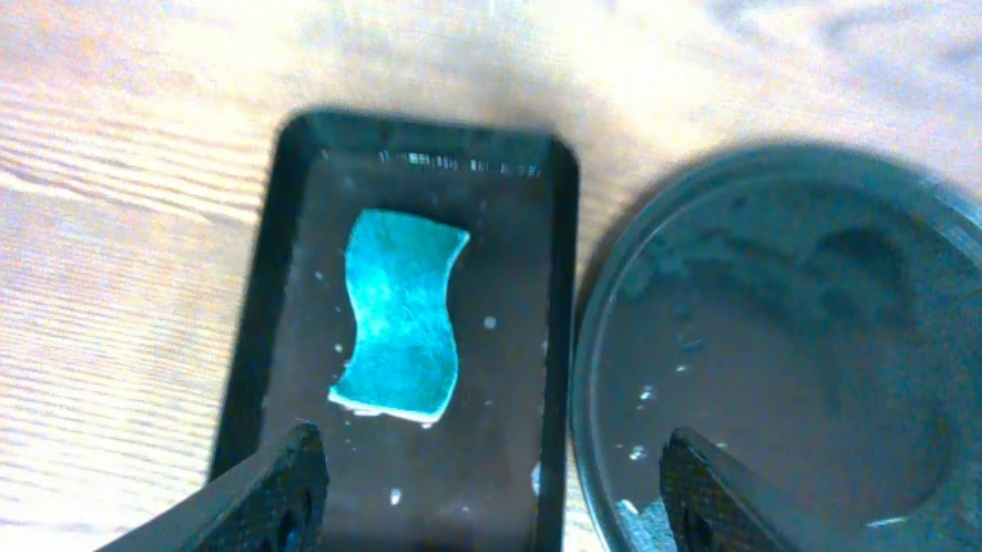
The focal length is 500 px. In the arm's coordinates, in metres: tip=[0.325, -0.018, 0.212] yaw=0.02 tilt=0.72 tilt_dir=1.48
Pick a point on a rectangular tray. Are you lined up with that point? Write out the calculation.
Rectangular tray: pixel (488, 181)
Where the gripper would land if lowered vertically: (457, 423)
Gap right in the picture ≈ 0.017 m
Gap up in the picture ≈ 0.160 m
Picture right, in the arm's axes = (cos(yaw), sin(yaw)) = (cos(0.02), sin(0.02)) = (1.000, 0.020)
Picture up, in the arm's axes = (-sin(yaw), cos(yaw)) = (-0.020, 1.000)
Move = gap right × picture right + gap up × picture up = 0.017 × (1.000, 0.020) + 0.160 × (-0.020, 1.000) = (0.014, 0.160) m
Target = tip + move = (0.325, -0.018) + (0.014, 0.160) = (0.339, 0.142) m
Distance to move = √(0.014² + 0.160²) = 0.161 m
Lined up (within 0.02 m)? 0.161 ≥ 0.02, so no
